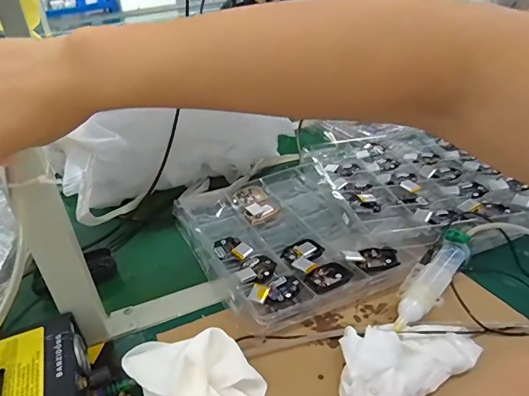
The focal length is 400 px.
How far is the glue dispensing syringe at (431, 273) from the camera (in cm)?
43.5
